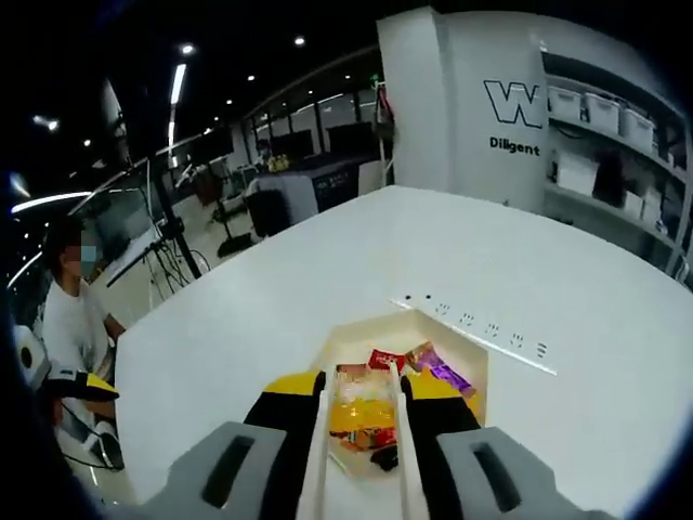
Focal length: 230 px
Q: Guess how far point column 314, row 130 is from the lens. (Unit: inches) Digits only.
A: 145.4
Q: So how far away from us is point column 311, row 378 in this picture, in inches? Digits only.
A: 3.6
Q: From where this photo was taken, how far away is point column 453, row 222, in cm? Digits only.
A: 59.8
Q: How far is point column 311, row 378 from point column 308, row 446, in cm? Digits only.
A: 4.0
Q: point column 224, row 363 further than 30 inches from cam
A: No.
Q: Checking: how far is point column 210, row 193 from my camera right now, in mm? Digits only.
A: 3467
